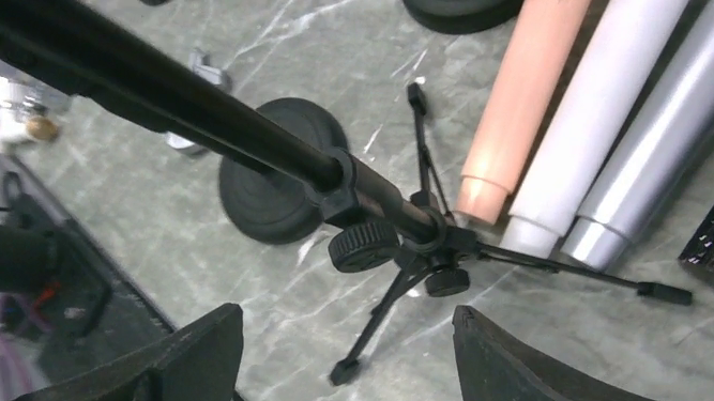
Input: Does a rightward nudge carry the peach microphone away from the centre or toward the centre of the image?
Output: away from the centre
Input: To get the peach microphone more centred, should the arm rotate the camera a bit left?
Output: no
